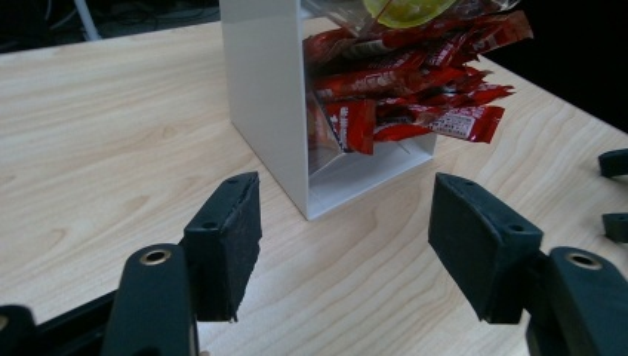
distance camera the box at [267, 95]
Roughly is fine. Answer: ~206 mm
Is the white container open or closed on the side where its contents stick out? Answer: It is open on that side.
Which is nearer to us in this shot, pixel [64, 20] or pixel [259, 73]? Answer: pixel [259, 73]
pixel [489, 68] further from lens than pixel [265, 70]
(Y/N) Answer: Y
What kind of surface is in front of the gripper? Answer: It is a light tabletop with a wood-grain look.
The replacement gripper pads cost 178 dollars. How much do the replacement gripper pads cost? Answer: The replacement gripper pads cost 178 dollars.
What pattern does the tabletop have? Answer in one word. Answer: Woodgrain
